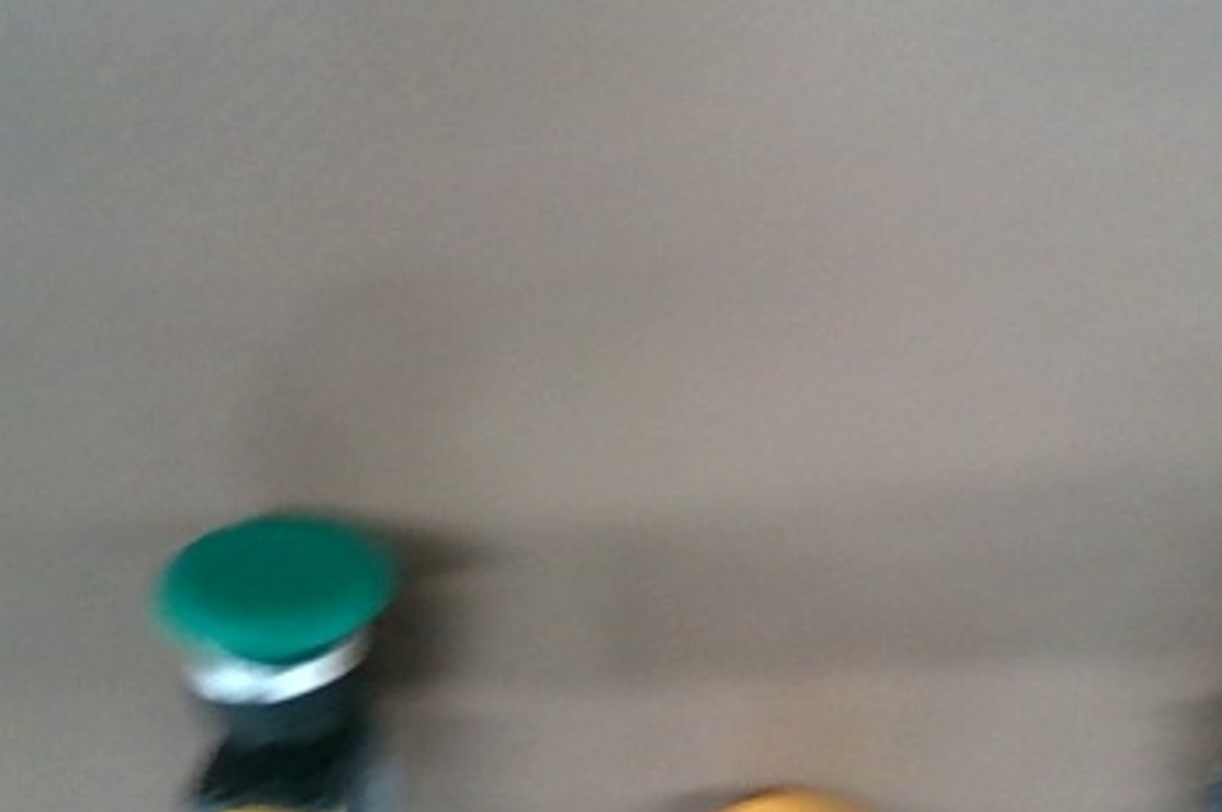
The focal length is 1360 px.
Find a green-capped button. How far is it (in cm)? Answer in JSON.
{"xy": [278, 586], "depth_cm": 22.9}
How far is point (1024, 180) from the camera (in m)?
0.205
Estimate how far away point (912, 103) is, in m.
0.202
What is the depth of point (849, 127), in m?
0.205
